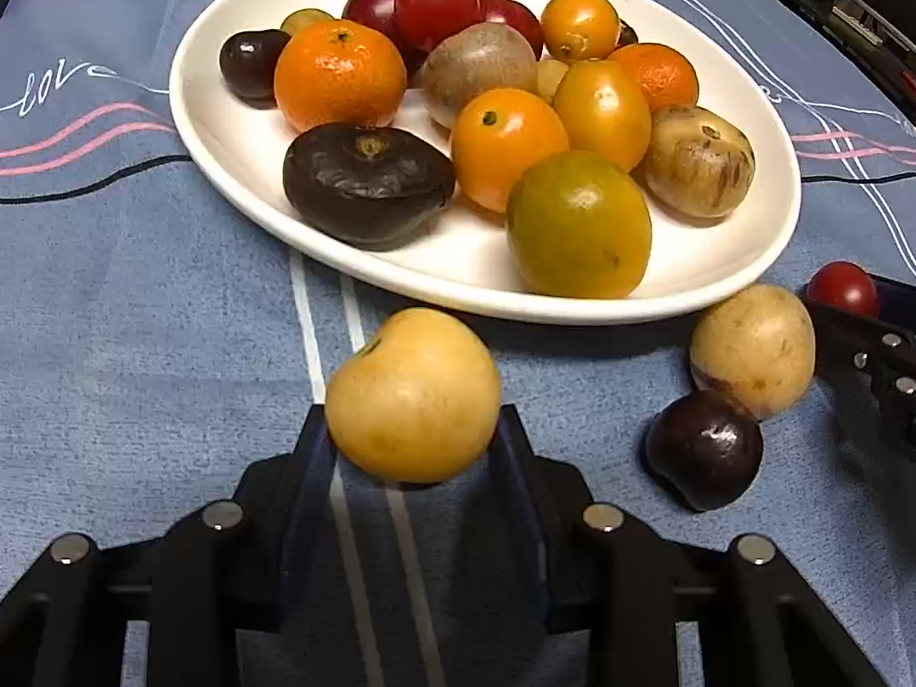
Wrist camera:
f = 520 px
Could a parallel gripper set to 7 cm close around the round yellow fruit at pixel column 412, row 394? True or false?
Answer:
True
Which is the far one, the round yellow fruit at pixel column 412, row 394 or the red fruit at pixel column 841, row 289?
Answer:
red fruit
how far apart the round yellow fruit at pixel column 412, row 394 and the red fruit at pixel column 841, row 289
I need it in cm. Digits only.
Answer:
16.2
